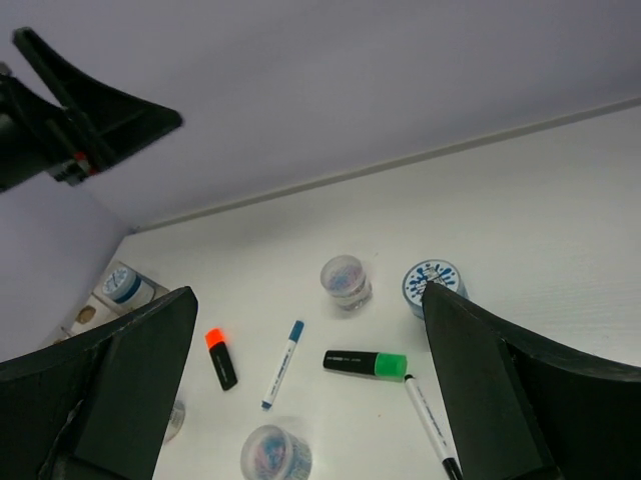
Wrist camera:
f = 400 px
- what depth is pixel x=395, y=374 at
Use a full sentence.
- Looking through the camera, pixel x=395, y=374 is about 17.2 inches away.
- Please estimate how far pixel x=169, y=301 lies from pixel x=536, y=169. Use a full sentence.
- A straight line from pixel x=169, y=301 to pixel x=536, y=169 would be 21.6 inches long.
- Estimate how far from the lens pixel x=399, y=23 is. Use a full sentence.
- The range from the camera to pixel x=399, y=23 is 21.1 inches.
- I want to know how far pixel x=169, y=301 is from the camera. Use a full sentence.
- The picture puts pixel x=169, y=301 at a depth of 4.9 inches.
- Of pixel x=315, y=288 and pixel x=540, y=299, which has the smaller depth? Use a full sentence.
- Between pixel x=315, y=288 and pixel x=540, y=299, the lens is nearest to pixel x=540, y=299.
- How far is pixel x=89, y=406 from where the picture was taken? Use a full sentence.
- Pixel x=89, y=406 lies at roughly 3.2 inches from the camera.
